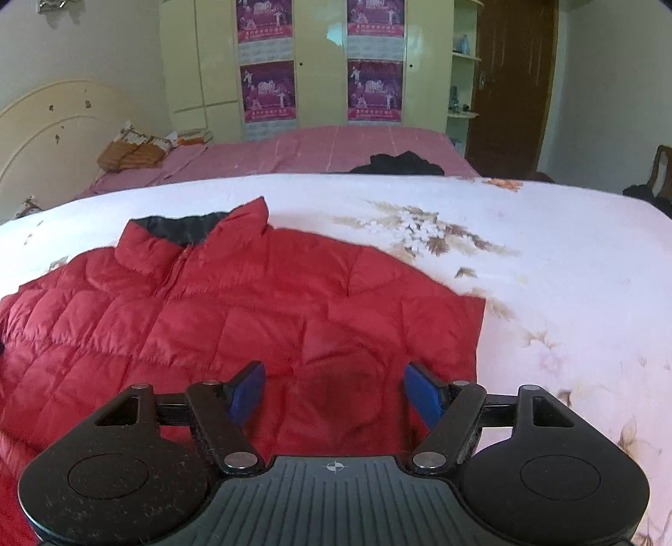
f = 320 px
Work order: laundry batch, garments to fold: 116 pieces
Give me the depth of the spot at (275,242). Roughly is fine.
Roughly 302 mm.
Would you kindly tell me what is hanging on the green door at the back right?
The door at the back right is brown, not green, and I can't see anything hanging on it.
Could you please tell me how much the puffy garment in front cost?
I can't tell from the photo.
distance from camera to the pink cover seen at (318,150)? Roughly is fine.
Roughly 1384 mm.
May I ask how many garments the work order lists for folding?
The work order lists 116 pieces to fold.
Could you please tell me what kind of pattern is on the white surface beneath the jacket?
It has a floral pattern with flowers and leaves.
